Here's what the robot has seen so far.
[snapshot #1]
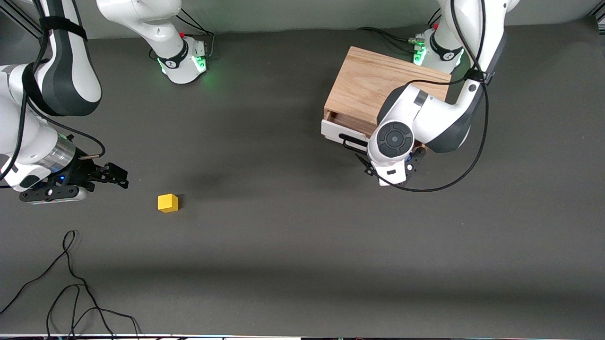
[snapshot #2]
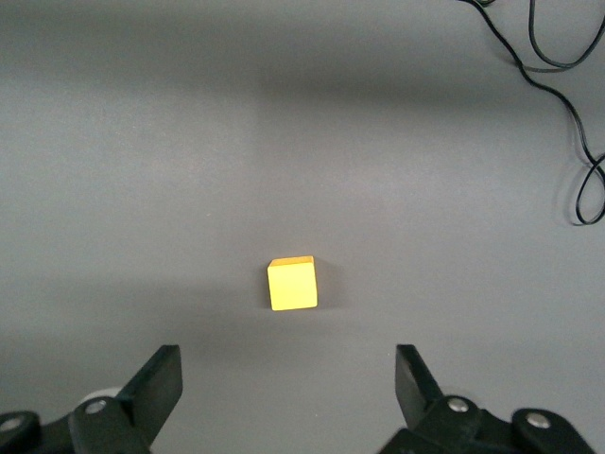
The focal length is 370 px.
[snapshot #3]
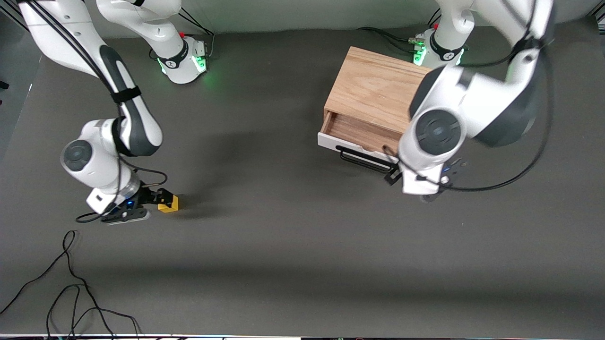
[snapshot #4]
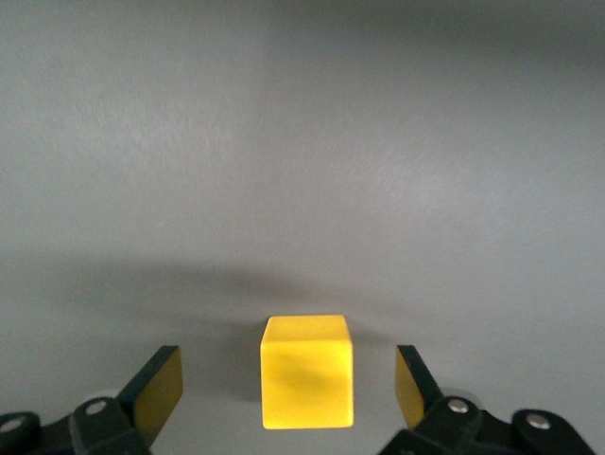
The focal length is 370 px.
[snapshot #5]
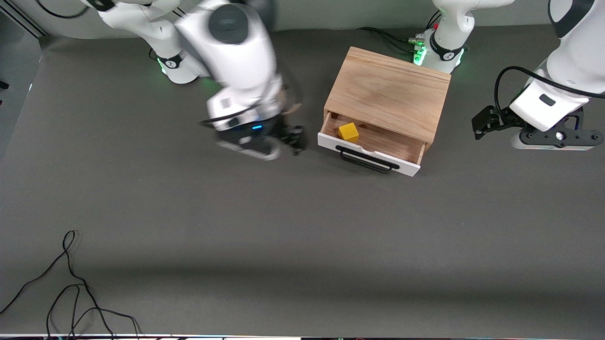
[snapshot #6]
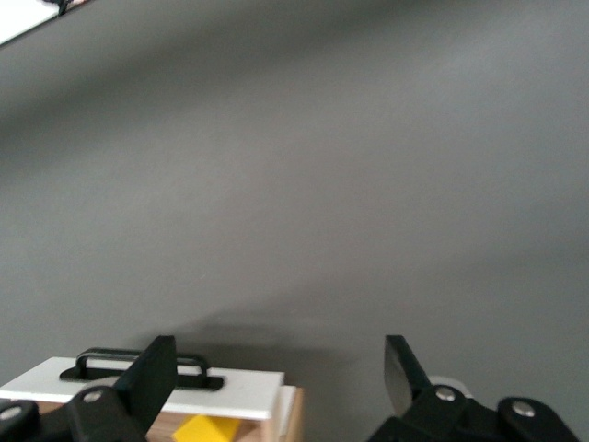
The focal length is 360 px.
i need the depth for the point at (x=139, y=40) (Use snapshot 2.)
434mm

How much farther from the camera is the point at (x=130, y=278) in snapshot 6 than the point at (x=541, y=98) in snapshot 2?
139mm

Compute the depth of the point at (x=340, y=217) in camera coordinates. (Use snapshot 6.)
520mm

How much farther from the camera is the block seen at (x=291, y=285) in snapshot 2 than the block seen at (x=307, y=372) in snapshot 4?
203mm

